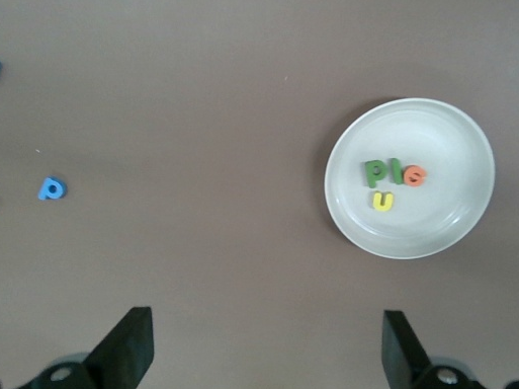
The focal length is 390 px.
how wide the plate at <426, 134> is?
Answer: About 19.8 centimeters
What is the distance between the camera and the plate at <426, 134>?
Answer: About 46.4 centimeters
